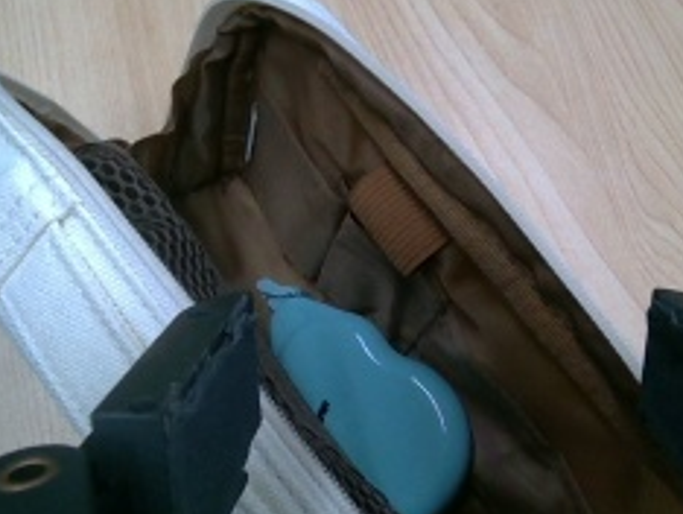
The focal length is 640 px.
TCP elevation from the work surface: 0.109 metres
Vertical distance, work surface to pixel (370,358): 0.031 metres
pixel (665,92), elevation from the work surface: 0.000 metres
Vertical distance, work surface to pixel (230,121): 0.045 metres
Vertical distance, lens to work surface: 0.213 metres
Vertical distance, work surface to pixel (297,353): 0.021 metres
